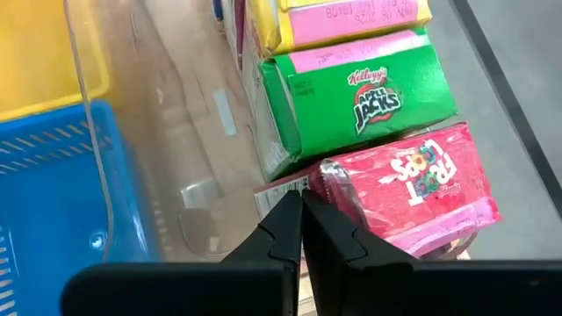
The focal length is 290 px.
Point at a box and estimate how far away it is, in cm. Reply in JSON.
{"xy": [357, 91], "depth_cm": 10.4}
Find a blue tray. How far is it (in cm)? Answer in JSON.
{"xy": [54, 207], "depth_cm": 19.8}
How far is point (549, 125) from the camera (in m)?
1.120
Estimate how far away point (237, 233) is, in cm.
21.5
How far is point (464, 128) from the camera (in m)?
0.110
